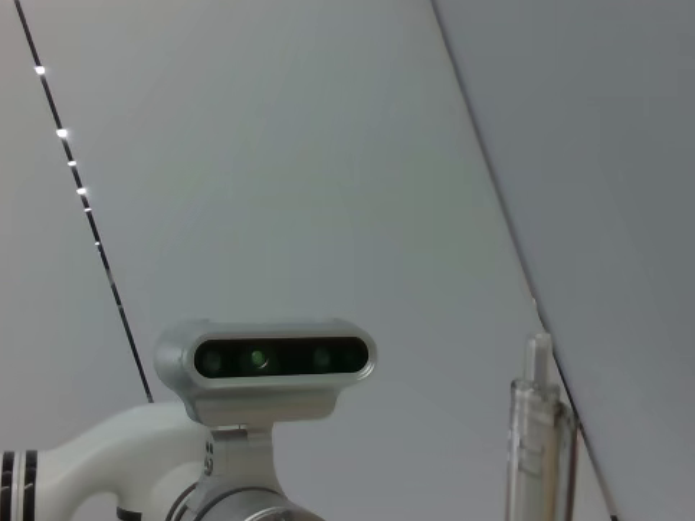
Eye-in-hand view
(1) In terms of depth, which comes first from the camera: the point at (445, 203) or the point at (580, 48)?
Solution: point at (580, 48)
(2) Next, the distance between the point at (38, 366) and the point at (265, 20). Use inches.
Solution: 15.4
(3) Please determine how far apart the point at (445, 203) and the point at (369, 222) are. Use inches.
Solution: 3.4
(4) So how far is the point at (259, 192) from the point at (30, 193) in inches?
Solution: 8.2
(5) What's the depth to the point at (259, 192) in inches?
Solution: 33.0
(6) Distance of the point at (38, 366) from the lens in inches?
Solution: 30.1
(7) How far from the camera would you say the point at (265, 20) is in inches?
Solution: 33.6
